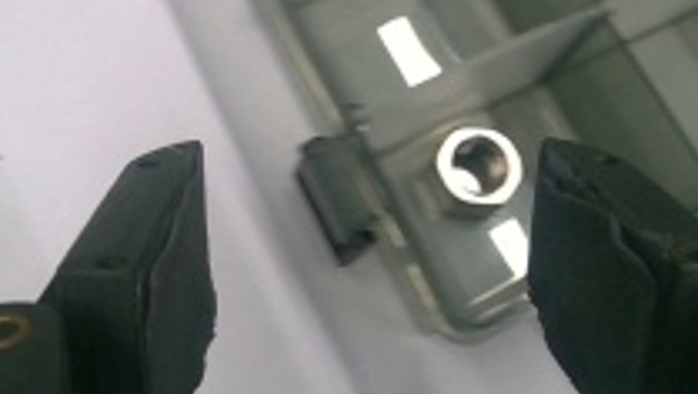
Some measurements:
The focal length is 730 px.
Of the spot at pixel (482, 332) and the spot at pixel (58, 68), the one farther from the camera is the spot at pixel (58, 68).
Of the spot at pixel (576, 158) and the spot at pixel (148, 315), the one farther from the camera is the spot at pixel (576, 158).
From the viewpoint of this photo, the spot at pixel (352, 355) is 17.8 centimetres away.
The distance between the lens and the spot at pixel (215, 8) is 19.6 centimetres.
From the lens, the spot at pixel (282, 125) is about 19.0 centimetres away.
